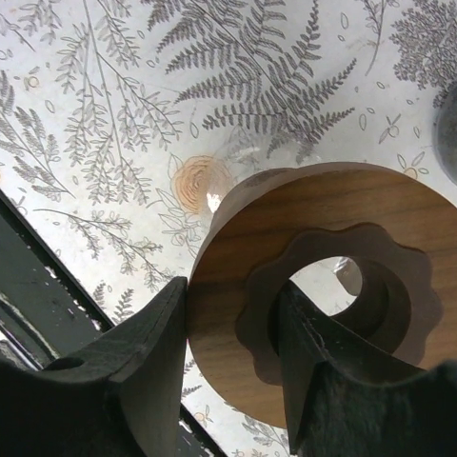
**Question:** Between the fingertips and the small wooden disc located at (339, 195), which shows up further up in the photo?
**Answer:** The small wooden disc located at (339, 195)

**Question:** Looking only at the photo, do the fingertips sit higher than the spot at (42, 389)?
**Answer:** Yes

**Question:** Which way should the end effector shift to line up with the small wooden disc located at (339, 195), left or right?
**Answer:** Right

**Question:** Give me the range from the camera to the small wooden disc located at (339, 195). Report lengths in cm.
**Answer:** Approximately 12.1 centimetres

